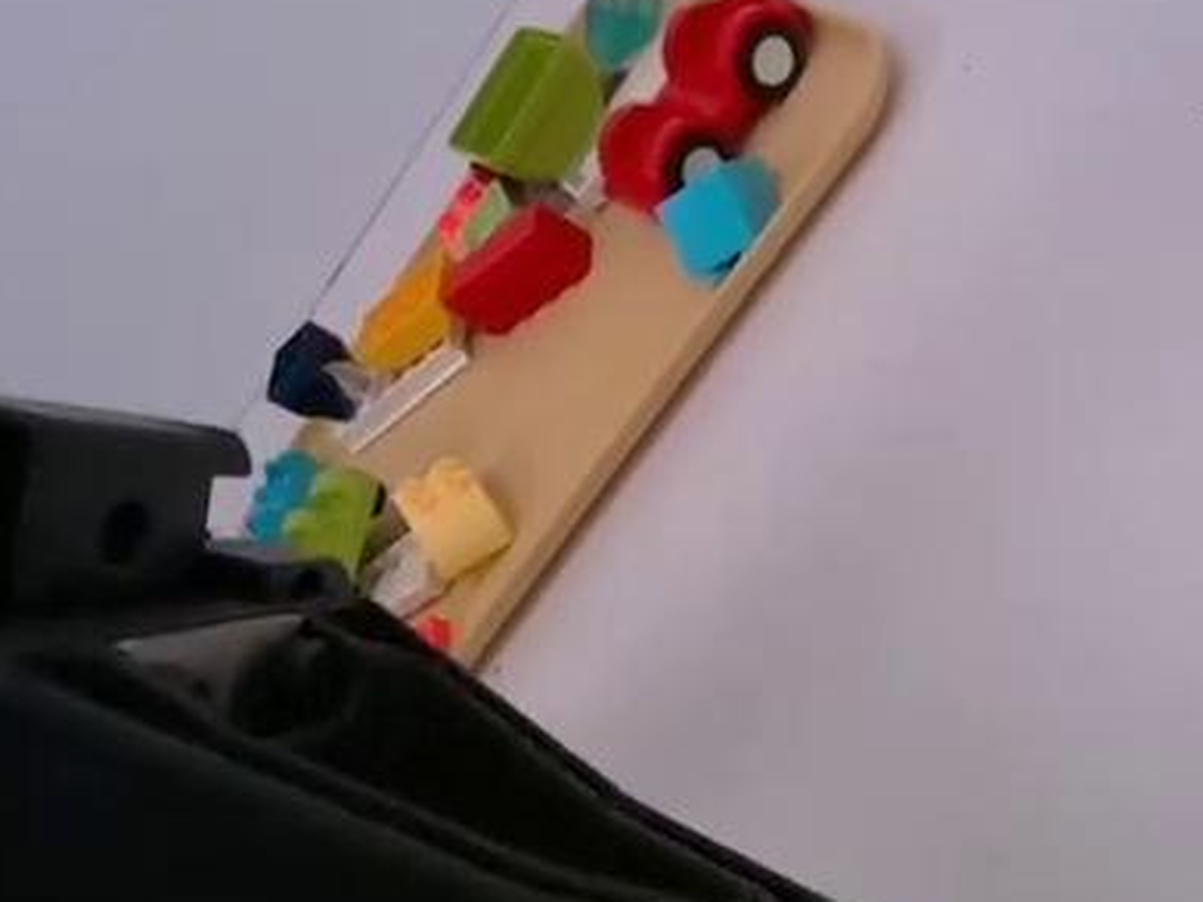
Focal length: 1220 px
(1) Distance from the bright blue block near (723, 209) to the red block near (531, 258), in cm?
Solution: 12.4 centimeters
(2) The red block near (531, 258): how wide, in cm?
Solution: 3.5 centimeters
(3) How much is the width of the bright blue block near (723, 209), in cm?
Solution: 2.9 centimeters
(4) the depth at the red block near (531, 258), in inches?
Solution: 20.3 inches
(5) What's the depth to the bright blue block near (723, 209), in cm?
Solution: 42.3 centimeters
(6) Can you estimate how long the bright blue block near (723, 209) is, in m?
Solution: 0.041 meters
